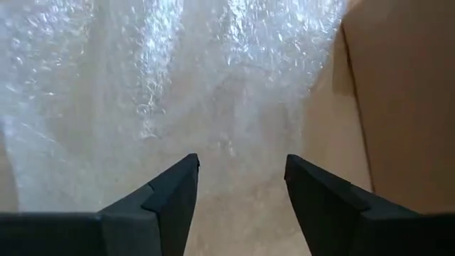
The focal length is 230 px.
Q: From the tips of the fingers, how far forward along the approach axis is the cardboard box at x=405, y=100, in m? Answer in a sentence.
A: The remaining forward travel before the fingers are even with the cardboard box at x=405, y=100 is 0.058 m.
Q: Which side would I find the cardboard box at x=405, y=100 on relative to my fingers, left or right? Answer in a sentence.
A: To center on the cardboard box at x=405, y=100, the arm must translate right.
